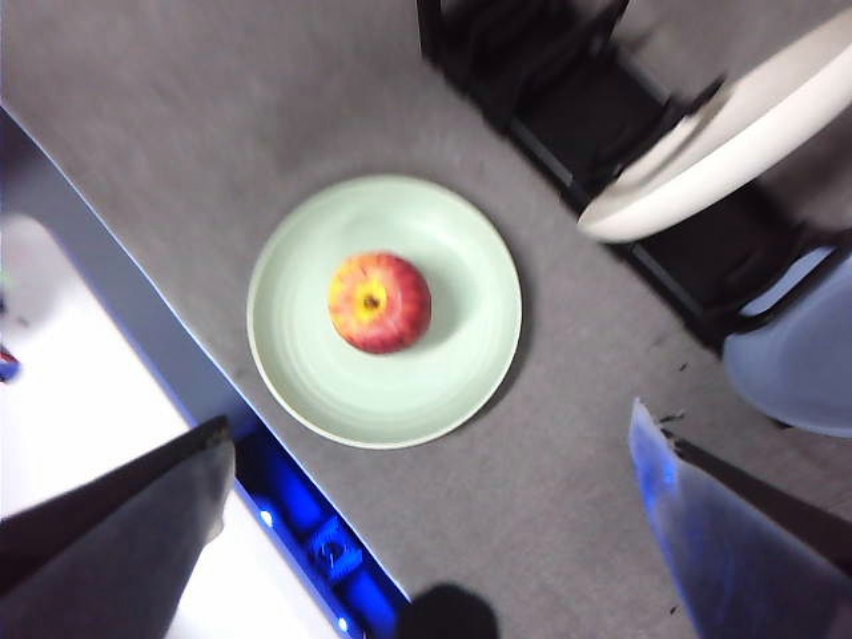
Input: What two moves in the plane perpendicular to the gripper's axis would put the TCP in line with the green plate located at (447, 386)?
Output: right: 0.9 cm / down: 13.1 cm
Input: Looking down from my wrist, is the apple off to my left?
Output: yes
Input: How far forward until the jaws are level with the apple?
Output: around 25.2 cm
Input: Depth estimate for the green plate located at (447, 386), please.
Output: around 43.3 cm
